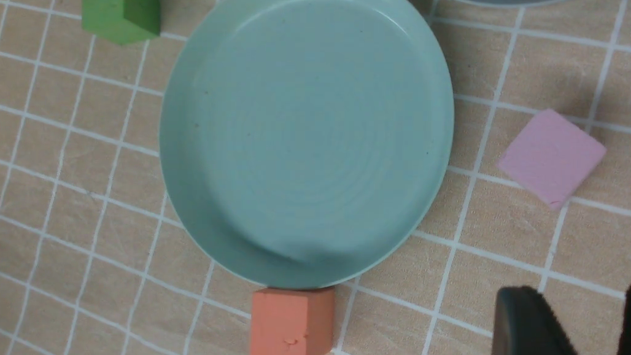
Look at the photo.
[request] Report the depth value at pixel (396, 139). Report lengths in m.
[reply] 0.314
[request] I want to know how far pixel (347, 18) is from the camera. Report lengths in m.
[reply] 0.332
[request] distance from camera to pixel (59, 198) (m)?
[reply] 0.418
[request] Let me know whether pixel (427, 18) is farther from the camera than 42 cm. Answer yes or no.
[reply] No.
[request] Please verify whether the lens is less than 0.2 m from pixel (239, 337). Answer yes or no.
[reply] No.
